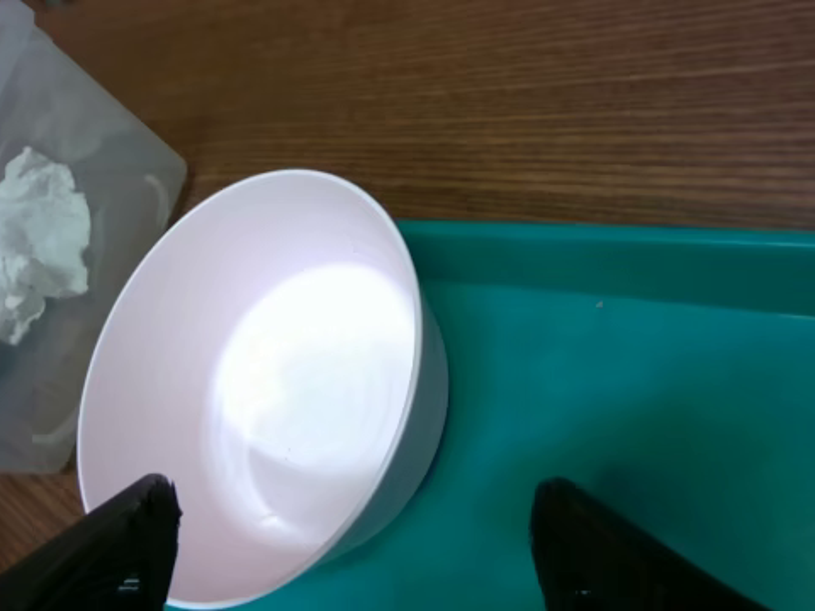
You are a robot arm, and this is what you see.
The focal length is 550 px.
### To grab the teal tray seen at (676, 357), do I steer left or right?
right

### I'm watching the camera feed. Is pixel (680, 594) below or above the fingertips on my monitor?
below

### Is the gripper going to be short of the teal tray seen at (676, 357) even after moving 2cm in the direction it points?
yep

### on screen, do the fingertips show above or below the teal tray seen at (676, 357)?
below

